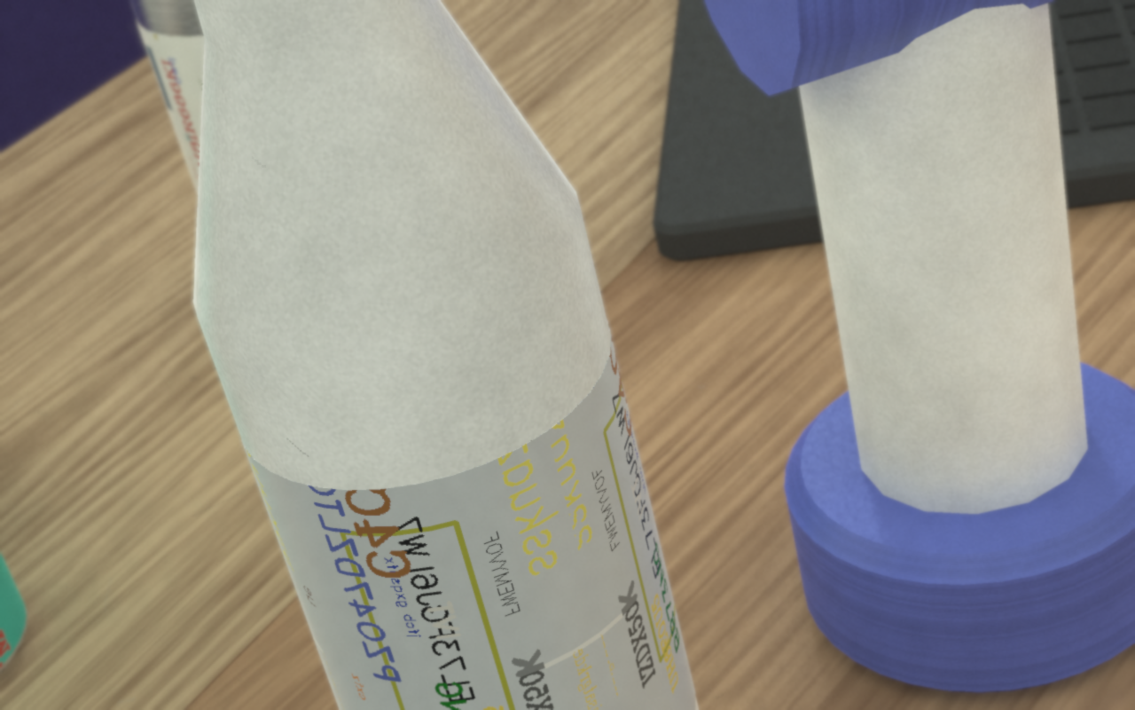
Between the spot at pixel (150, 420) and the spot at pixel (547, 356), how far is it in metres? Return JSON. Answer: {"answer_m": 0.281}
Please determine whether the spot at pixel (81, 436) is closer to the camera than the spot at pixel (371, 558). Return JSON. Answer: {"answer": false}
How far does the camera sit from the spot at pixel (150, 420) in metres? Return JSON. Answer: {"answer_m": 0.543}
